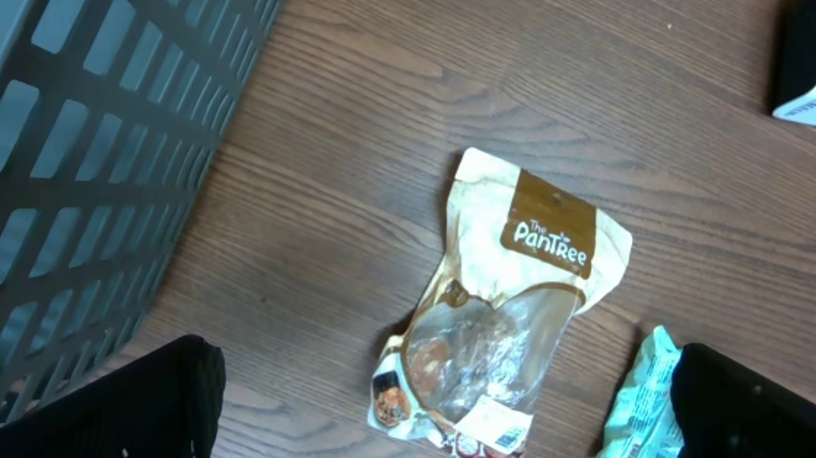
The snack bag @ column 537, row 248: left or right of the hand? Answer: Right.
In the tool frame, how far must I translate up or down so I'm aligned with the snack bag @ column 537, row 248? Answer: 0.106 m down.
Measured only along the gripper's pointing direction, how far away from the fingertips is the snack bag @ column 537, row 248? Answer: 0.211 m.
